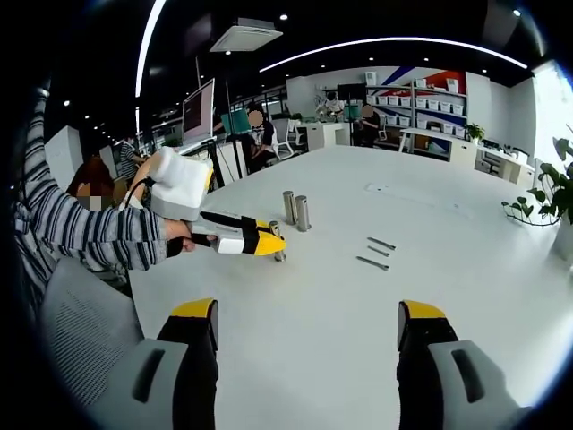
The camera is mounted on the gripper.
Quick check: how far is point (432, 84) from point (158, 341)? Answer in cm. 573.9 cm
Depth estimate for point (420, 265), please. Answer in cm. 23.8 cm
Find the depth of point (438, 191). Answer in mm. 448 mm
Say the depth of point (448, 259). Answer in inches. 9.2 in
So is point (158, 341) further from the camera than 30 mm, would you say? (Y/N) Y
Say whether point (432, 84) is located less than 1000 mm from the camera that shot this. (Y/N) N
